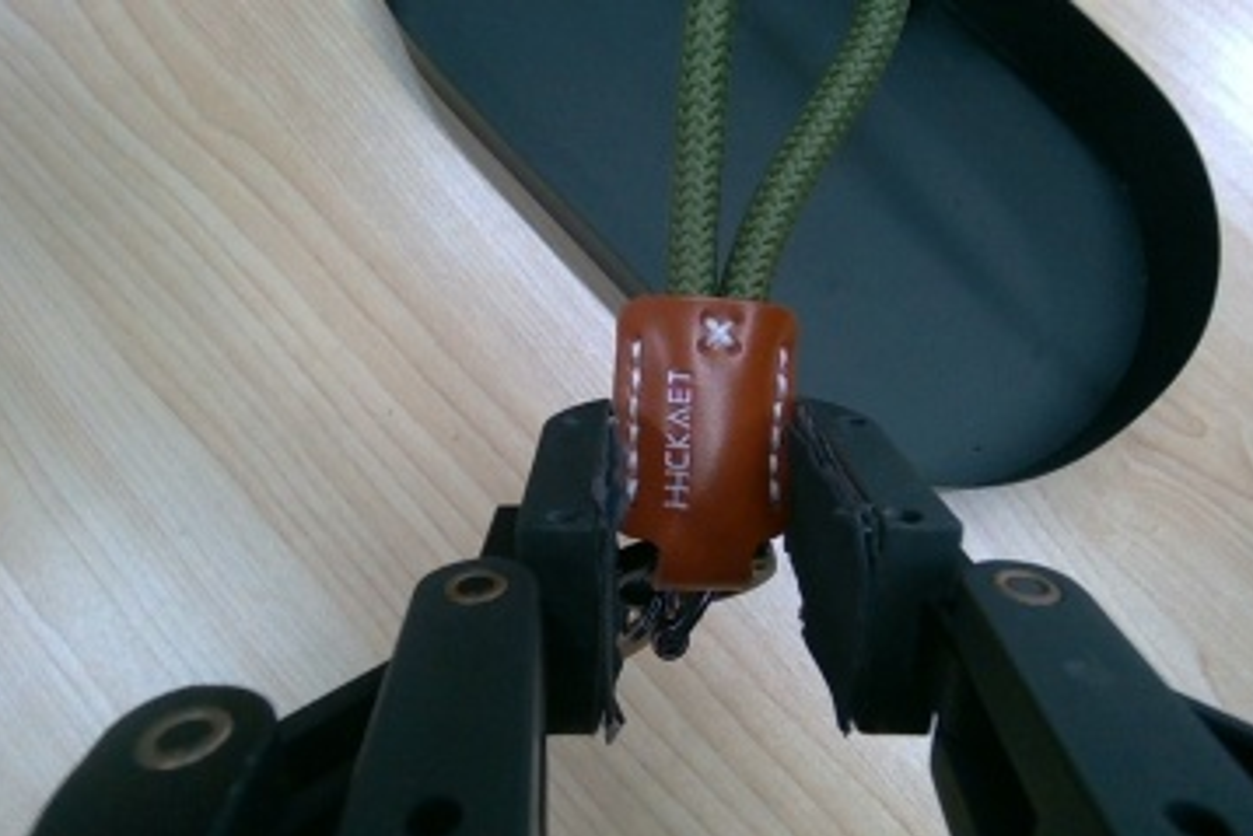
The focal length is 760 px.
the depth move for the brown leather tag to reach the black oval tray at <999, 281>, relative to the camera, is farther
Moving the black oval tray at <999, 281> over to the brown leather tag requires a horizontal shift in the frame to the left.
